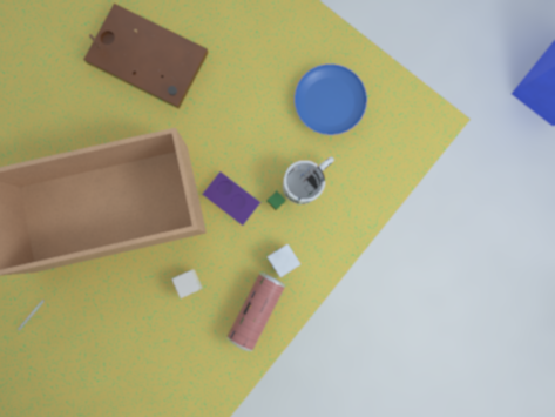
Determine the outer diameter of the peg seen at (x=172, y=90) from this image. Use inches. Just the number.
0.6

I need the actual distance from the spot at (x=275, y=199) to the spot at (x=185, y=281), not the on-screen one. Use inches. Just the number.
8.6

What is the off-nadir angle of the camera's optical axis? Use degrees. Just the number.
7

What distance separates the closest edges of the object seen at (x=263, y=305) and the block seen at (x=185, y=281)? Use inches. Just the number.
3.2

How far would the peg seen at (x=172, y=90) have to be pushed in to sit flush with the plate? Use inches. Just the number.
0.3

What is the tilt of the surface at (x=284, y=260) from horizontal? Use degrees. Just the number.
0

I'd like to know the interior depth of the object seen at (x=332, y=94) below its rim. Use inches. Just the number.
0.5

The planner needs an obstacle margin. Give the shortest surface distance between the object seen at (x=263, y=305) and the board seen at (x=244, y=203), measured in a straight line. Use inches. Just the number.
3.7

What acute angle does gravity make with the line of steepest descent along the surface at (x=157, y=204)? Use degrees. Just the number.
90

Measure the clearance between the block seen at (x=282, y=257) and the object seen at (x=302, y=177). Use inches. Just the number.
3.1

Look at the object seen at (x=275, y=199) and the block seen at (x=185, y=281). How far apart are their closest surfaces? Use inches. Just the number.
7.4

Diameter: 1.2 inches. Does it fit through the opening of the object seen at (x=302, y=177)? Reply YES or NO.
YES.

